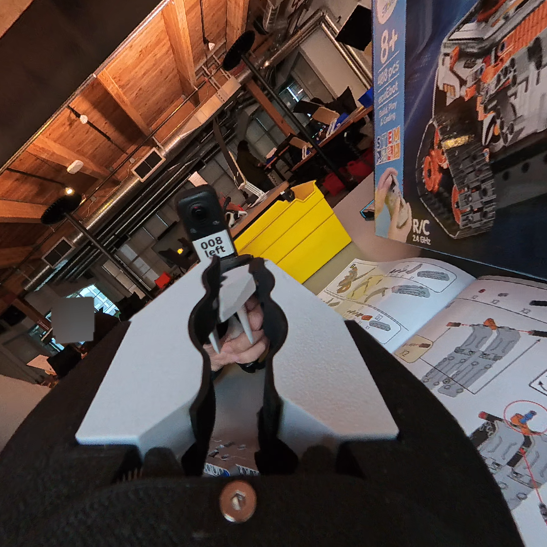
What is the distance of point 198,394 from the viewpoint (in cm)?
7.0

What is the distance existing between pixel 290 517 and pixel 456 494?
3.1cm

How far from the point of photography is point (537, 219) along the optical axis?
14.6cm

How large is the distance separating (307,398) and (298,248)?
0.388 meters

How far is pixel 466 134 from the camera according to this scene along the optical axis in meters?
0.182

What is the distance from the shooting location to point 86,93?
4.344m

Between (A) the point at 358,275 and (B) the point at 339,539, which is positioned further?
(A) the point at 358,275

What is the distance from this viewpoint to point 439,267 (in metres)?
0.241

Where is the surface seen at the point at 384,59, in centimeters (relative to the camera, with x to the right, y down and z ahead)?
(8.7, -17.1, 26.9)

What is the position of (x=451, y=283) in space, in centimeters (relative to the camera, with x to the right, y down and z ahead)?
(12.2, 0.8, 22.9)

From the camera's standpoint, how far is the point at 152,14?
2.560 metres

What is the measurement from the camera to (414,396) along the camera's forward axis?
7.4 centimetres

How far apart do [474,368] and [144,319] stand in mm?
162

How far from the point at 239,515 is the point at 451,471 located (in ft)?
0.130

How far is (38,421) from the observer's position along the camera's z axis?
60 millimetres

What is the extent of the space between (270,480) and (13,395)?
1.471 ft

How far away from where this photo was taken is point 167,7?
3977 millimetres

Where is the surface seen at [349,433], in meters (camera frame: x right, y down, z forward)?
(0.015, 0.033, 0.065)

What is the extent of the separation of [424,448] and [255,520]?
0.119ft
